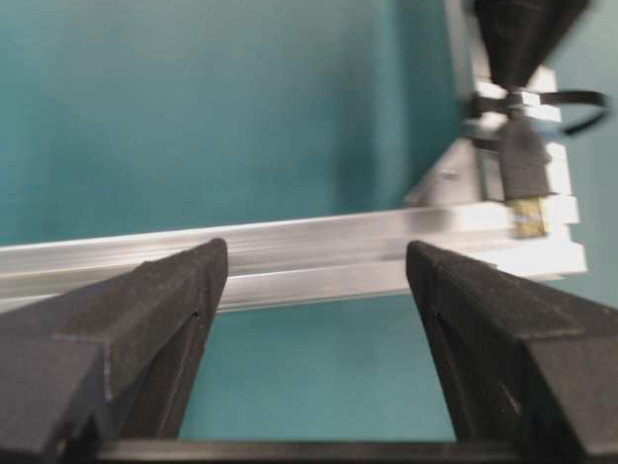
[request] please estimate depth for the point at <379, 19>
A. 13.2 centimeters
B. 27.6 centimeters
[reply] B
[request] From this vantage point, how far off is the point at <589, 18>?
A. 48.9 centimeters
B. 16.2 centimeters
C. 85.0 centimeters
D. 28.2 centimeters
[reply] D
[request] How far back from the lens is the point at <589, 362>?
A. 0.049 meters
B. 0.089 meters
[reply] B
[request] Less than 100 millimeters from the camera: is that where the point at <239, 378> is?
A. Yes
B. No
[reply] B
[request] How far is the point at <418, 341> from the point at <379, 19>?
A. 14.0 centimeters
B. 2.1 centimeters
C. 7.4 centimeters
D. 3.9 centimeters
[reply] A
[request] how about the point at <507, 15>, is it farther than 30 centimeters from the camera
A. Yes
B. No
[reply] B
